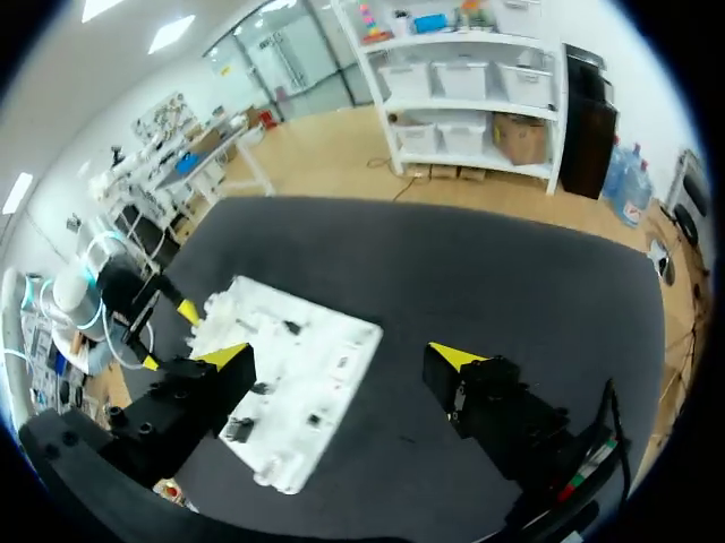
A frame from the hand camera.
Depth of the spot at pixel <452, 162> from the viewer in centimetres? -> Approximately 132.0 cm.
What is the distance between the spot at pixel <532, 354> and the spot at pixel <330, 188>, measured point to point in centimetres? -> Approximately 176.1 cm.
From this vantage point, how far off is the spot at pixel <299, 235> in centimetres? -> 44.5 cm.
Where along the depth axis is the spot at pixel <291, 348>, counting from the camera in centimetres? -> Somewhere near 30.5 cm.
